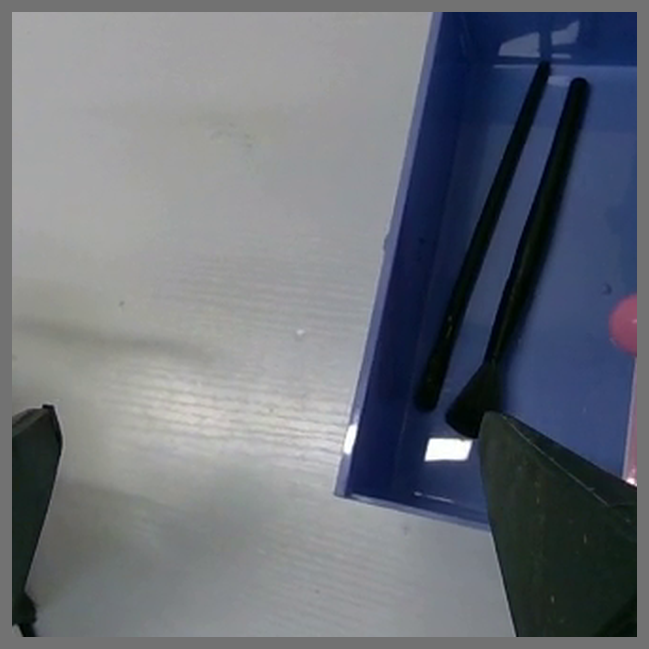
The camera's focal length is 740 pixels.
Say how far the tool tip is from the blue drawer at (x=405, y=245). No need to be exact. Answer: I'd put it at 17 centimetres.
